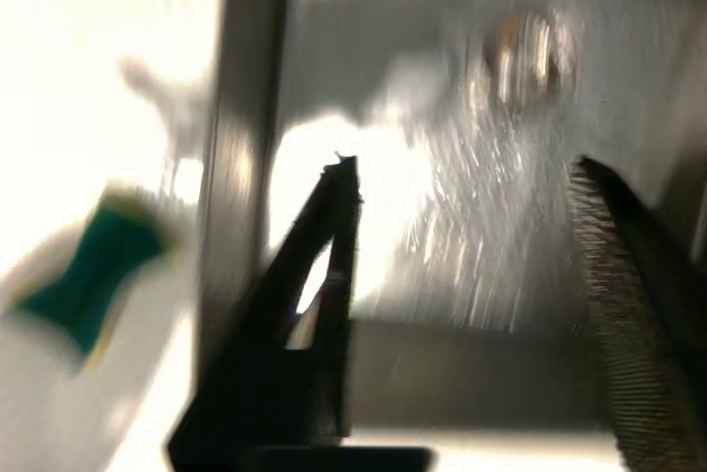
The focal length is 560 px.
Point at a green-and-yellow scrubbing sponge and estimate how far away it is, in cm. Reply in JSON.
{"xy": [126, 239], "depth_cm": 32.9}
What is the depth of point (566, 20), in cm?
60.4
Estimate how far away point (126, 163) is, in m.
0.337
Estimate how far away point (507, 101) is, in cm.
61.2
